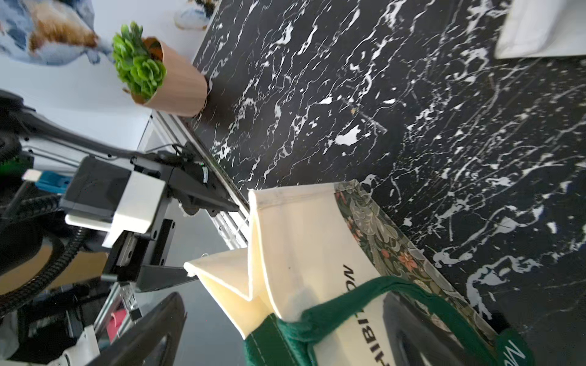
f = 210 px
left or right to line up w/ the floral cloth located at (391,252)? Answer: Looks like right.
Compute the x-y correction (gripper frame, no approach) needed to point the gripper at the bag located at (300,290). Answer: The sideways and vertical offset from the gripper's axis to the bag located at (300,290) is 0.009 m to the right and 0.028 m down.
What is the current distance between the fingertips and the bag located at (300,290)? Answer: It measures 0.040 m.
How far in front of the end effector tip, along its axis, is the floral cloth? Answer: 0.130 m from the fingertips.
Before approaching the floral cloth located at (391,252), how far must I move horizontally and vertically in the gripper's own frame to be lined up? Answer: Shift 0.130 m to the right and 0.093 m down.
